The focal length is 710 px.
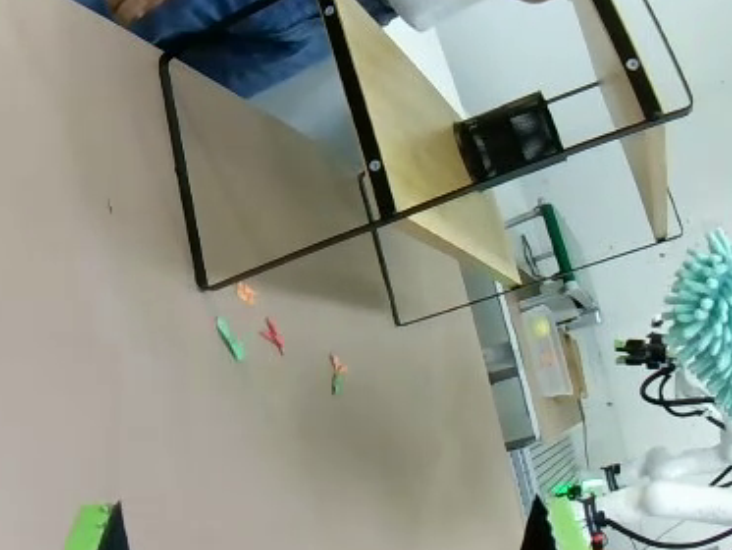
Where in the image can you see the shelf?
(413, 124)

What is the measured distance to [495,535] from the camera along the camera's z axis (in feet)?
3.25

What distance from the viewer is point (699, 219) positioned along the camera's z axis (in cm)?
338.9

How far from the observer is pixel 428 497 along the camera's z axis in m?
0.79

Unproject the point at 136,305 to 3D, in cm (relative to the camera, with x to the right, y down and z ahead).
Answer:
(-14.7, 1.9, 44.1)

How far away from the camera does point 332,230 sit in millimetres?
774

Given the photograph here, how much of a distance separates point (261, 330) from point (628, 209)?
10.623 ft

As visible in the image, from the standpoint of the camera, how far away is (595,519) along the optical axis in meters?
2.10

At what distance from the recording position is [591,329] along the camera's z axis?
3474 mm

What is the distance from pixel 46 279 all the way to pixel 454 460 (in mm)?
666

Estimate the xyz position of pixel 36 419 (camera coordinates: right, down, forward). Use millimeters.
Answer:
(-170, 74, 335)

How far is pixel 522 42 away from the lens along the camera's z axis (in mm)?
2641

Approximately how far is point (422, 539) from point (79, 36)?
60.3 cm

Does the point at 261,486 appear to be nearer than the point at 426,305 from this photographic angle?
Yes

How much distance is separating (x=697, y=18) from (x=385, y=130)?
2726 millimetres

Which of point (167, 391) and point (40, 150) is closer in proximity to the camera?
point (40, 150)

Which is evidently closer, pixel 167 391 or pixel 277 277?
pixel 167 391

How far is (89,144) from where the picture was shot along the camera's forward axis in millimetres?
445
